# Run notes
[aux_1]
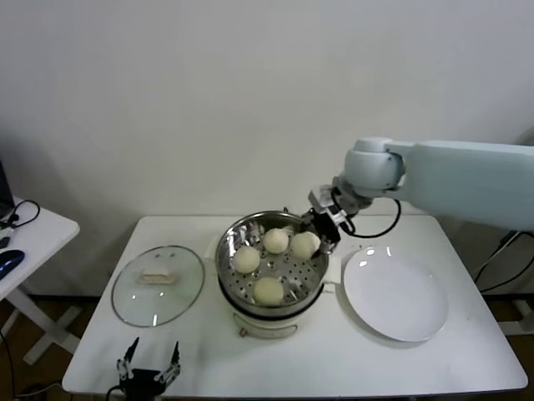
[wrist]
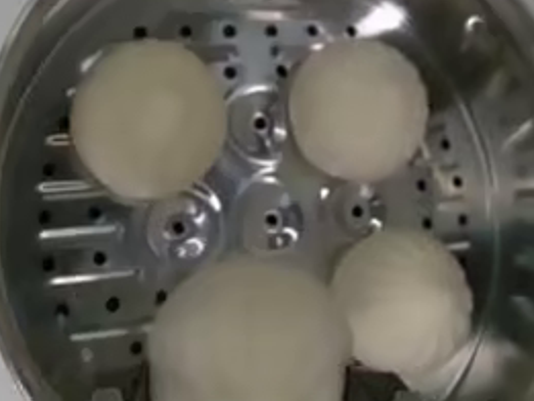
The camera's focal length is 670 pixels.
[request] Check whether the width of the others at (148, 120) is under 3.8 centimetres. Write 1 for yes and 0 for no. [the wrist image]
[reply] 0
